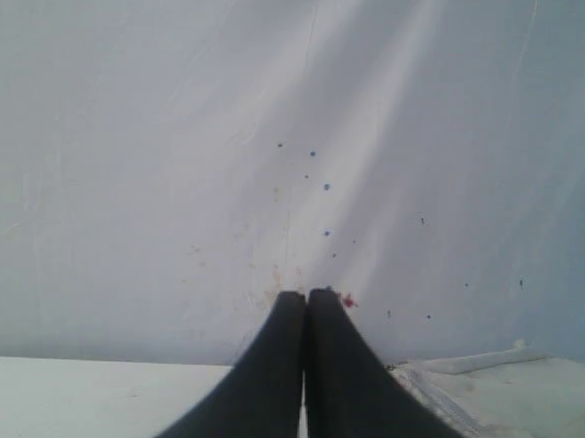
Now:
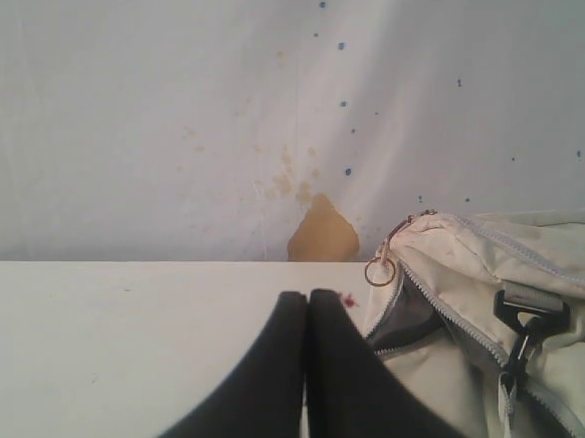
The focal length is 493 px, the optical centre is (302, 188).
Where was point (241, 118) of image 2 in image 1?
[239, 240]
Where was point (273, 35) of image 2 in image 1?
[270, 176]
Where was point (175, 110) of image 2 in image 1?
[183, 232]
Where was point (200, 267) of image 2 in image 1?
[197, 371]
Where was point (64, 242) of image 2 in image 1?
[75, 341]
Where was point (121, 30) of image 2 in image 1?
[142, 168]
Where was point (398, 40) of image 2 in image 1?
[373, 185]
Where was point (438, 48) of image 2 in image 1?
[405, 193]
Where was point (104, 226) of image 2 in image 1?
[112, 328]
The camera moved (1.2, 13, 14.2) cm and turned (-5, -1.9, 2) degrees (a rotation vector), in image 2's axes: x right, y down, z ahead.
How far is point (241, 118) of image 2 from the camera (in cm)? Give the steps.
Same point in image 1: (239, 240)
Lens distortion: small
With the camera's turn undone = (239, 240) rotated by (5, 1.9, -2) degrees = (257, 199)
Disparity in y = 199 − 118 = 81 px
Pixels from centre = 199 − 188 = 11 px
Depth = (focal length × move down − pixels from centre × move ahead) ÷ disparity = (493 × 13 − 11 × 14.2) ÷ 81 = (6409 − 156.2) ÷ 81 = 6252.8 ÷ 81 = 77.2 cm
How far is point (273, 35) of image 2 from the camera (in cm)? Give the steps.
Same point in image 1: (270, 176)
Lens distortion: small
With the camera's turn undone = (270, 176) rotated by (5, 1.9, -2) degrees = (285, 134)
Disparity in y = 134 − 35 = 99 px
Pixels from centre = 134 − 188 = -54 px
Depth = (focal length × move down − pixels from centre × move ahead) ÷ disparity = (493 × 13 − (-54) × 14.2) ÷ 99 = (6409 − (-766.8)) ÷ 99 = 7175.8 ÷ 99 = 72.5 cm
